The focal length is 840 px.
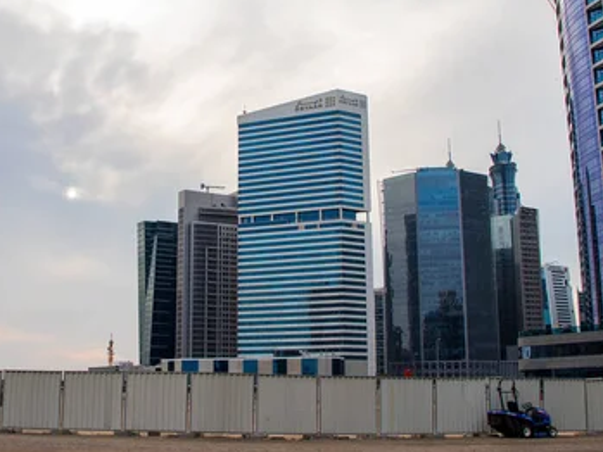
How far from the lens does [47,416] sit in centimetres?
4371

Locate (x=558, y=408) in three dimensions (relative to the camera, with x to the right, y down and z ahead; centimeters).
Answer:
(1519, 1083, 5159)

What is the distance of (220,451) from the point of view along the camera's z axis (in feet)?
117

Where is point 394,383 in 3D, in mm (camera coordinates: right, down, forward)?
(5061, 8684, 46910)

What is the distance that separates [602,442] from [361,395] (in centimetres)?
1227

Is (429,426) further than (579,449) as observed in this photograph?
Yes

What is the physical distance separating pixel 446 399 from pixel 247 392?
38.3 feet

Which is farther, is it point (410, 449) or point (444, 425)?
point (444, 425)

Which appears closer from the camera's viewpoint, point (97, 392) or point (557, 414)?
point (97, 392)

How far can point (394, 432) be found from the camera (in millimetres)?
46523

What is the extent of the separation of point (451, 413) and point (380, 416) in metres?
4.56

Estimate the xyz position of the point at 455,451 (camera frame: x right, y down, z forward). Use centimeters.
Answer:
(670, 992, 3788)

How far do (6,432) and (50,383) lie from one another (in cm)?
331

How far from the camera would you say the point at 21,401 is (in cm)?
4399

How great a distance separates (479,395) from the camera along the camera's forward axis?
49.3 m

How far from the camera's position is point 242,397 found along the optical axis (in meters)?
44.2

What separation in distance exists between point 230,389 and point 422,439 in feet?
35.4

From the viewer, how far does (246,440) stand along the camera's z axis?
42.4 meters

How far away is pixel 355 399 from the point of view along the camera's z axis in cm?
4593

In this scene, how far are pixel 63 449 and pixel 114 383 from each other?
10.2 m

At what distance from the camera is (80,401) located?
144 ft
